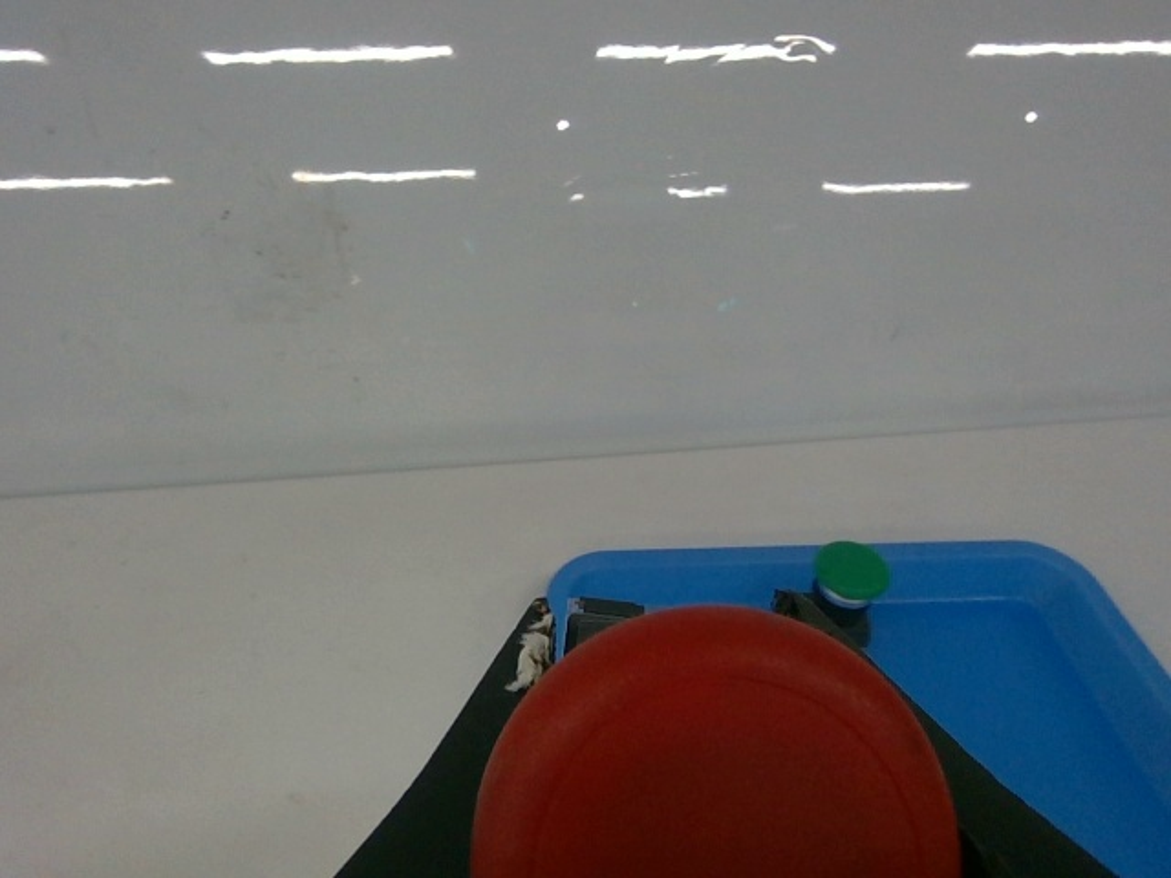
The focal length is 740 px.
### Check whether the green button measures more than 20 millimetres from side to side. (yes/no)
Yes

### Calculate the distance from the green button at (x=851, y=571) to the blue tray at (x=1010, y=644). Measure in mm. Leave out the unit.
136

### Where along the depth axis is the green button, counting from the camera? Measure in mm. Leave out the unit.
380

